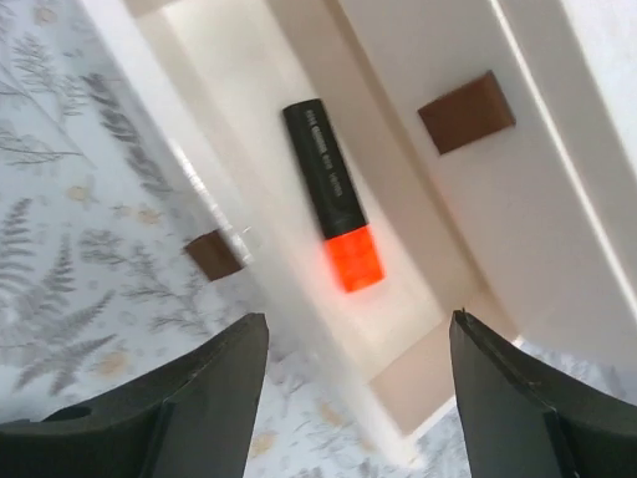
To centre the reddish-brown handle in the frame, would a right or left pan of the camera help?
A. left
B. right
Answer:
B
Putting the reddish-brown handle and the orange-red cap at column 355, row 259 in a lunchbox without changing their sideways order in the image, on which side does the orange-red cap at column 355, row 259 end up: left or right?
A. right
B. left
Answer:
B
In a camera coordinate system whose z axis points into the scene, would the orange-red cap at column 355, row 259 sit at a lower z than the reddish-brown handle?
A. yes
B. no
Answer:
B
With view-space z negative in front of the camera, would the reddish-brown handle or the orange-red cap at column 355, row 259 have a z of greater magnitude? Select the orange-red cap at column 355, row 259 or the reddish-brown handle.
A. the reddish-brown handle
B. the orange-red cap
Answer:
B
